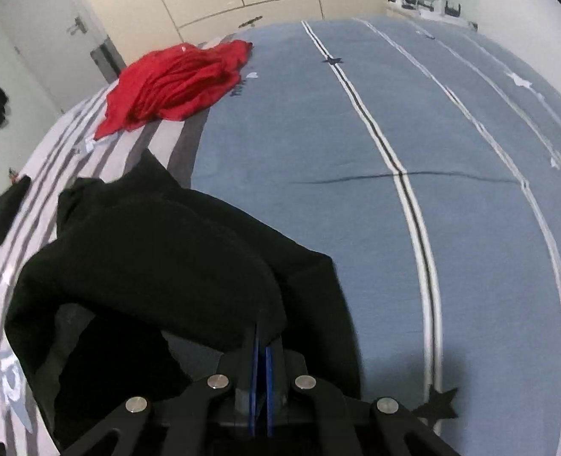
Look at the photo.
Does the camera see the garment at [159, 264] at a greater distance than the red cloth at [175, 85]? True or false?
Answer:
false
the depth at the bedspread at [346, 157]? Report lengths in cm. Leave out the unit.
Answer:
27.4
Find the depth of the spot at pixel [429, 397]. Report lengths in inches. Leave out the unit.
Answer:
5.4
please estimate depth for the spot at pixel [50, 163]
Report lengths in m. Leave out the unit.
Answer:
0.536
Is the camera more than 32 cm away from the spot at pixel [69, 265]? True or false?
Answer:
false
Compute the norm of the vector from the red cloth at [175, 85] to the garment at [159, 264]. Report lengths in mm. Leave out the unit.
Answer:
404
